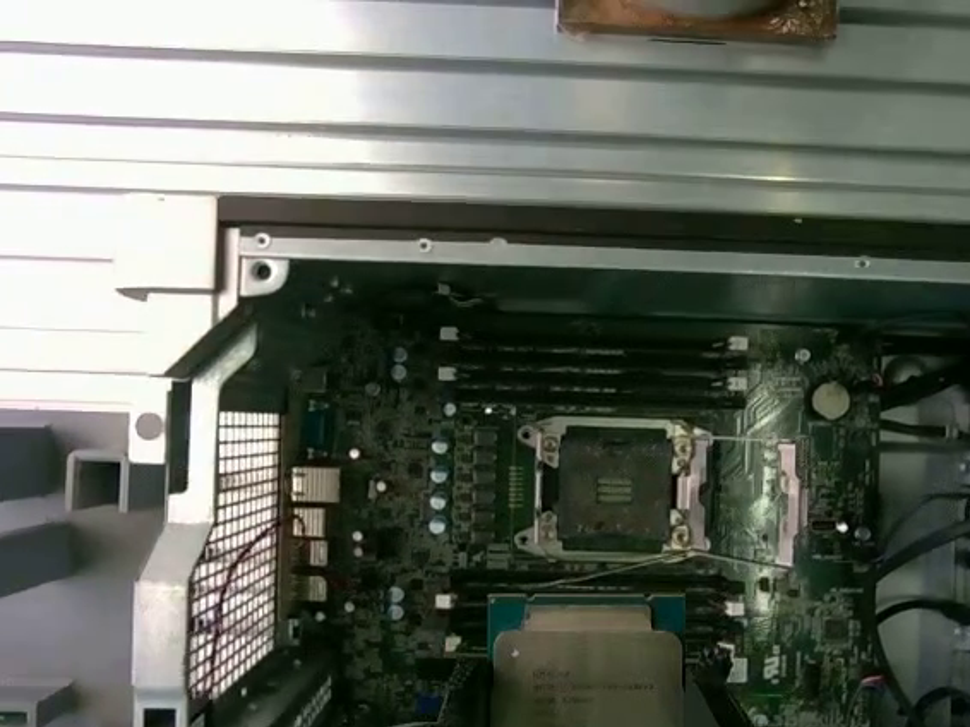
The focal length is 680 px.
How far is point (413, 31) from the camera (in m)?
0.38
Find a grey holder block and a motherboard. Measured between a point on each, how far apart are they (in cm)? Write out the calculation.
Grey holder block: pixel (28, 446), depth ≈ 35.3 cm
Motherboard: pixel (516, 453), depth ≈ 35.9 cm
Difference across the image ≈ 25.7 cm
Depth difference = 35.9 − 35.3 = 0.6 cm
Straight-line distance = √(difference across the image² + depth difference²) = √(25.7² + 0.6²) = 25.7 cm
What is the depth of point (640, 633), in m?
0.15
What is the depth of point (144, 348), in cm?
21.0
